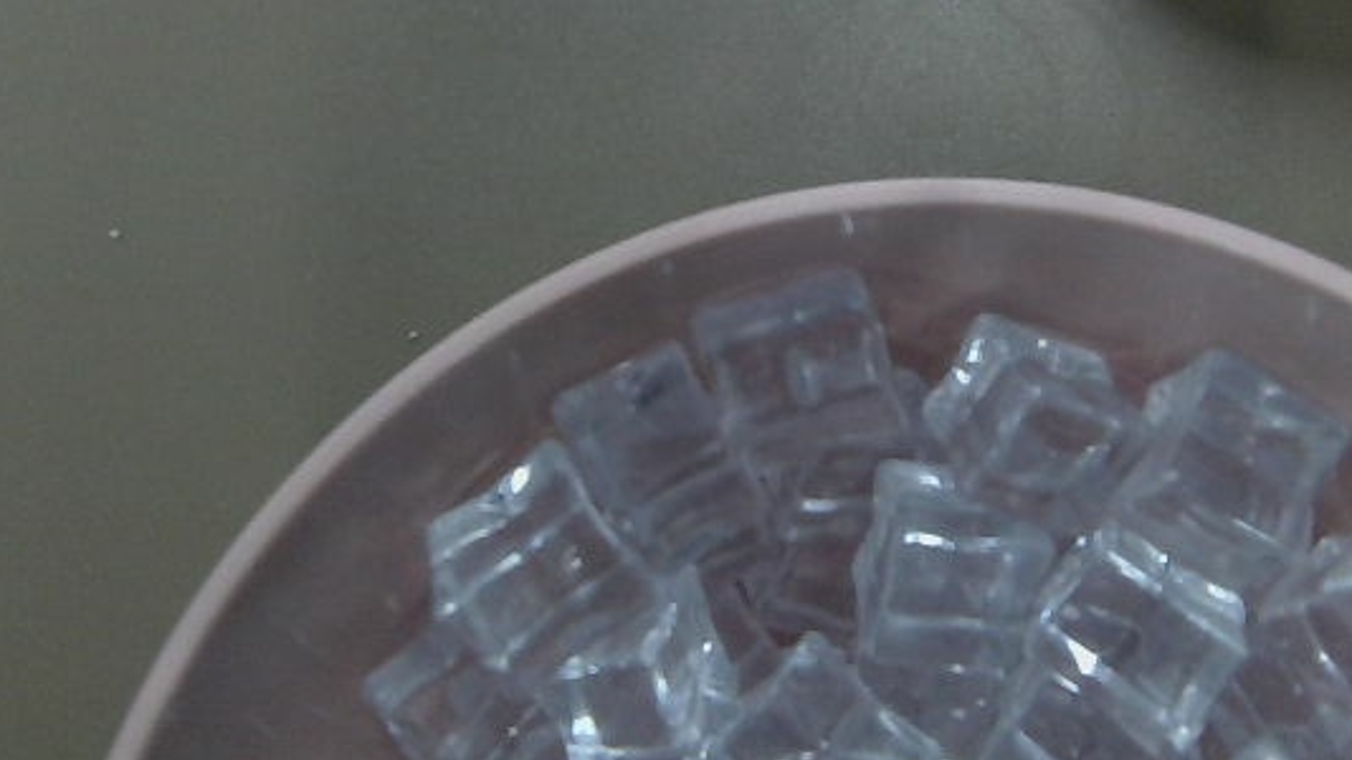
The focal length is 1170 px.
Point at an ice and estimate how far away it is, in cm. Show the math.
Location: (535, 576)
Opposite edges: (477, 499), (582, 648)
Apparent size = √((582 - 477)² + (648 - 499)²) = 182 px
Physical size ≈ 2.7 cm
Depth = focal length × physical size / apparent size = 1170 × 2.7 / 182 = 17.4 cm
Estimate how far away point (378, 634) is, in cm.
15.8
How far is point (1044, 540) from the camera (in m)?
0.164
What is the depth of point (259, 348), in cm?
24.3
